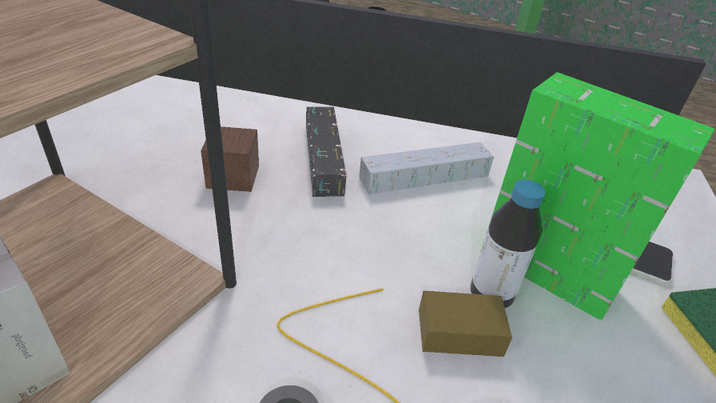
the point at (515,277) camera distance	554mm
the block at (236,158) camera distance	679mm
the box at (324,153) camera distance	734mm
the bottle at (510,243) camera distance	525mm
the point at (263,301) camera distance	568mm
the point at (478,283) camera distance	583mm
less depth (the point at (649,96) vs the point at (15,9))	the point at (15,9)
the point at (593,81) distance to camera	984mm
